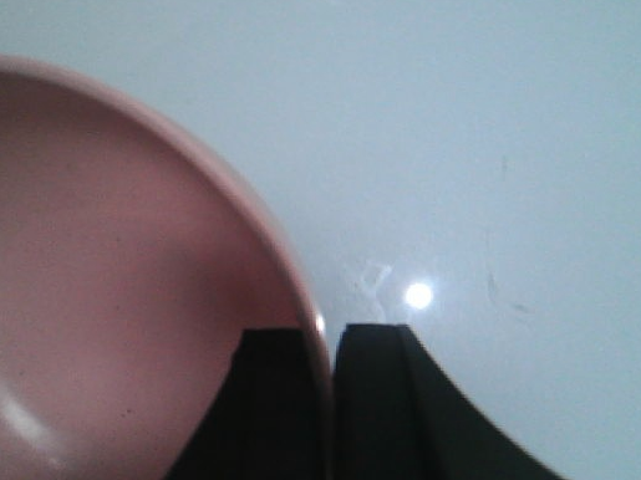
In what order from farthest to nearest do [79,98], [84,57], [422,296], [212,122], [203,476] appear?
[84,57] > [212,122] > [422,296] > [79,98] > [203,476]

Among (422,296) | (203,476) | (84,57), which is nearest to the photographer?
(203,476)

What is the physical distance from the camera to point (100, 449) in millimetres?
160

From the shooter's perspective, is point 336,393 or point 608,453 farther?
point 608,453

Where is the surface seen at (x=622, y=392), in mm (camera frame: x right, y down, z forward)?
(151, 76, 316)

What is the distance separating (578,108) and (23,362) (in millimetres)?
389

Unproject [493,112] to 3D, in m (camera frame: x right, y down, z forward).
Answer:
(0.121, -0.089, 0.428)

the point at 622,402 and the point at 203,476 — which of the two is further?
the point at 622,402

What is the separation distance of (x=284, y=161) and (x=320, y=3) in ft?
0.582

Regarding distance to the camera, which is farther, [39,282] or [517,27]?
[517,27]

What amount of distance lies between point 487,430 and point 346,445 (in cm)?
1.9

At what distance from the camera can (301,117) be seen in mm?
432

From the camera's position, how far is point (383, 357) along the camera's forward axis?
0.101m

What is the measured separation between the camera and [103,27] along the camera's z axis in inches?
19.57

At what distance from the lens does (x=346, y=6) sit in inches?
19.77

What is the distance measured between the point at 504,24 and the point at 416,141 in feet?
0.484

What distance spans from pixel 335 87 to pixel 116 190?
0.323m

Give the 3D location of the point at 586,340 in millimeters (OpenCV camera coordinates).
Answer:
(141, 53, 332)

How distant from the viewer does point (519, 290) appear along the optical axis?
13.74 inches

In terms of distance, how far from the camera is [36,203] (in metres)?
0.146

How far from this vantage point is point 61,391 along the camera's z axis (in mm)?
161

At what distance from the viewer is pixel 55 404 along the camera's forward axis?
16.1cm
